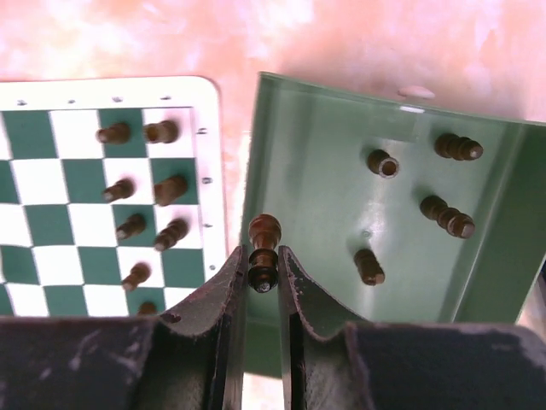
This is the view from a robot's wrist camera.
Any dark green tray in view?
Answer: yes
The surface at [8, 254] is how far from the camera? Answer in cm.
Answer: 29.0 cm
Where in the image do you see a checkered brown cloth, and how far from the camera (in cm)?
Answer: not found
